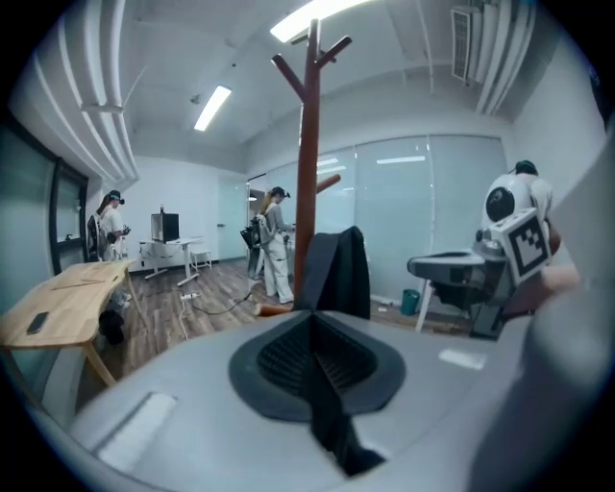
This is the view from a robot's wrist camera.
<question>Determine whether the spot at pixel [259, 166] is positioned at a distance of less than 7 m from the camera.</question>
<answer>Yes</answer>
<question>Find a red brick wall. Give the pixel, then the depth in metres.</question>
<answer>Not found</answer>
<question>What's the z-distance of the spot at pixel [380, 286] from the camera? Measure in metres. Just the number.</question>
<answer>2.09</answer>
